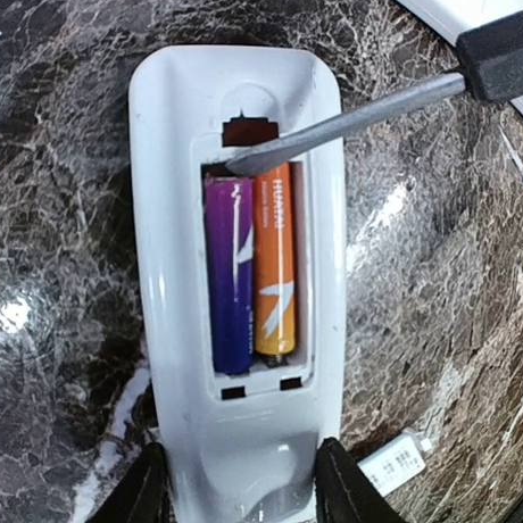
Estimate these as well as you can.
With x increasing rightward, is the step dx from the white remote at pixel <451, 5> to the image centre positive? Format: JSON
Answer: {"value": "no"}
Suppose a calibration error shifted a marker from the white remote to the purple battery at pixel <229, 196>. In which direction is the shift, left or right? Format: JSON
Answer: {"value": "left"}
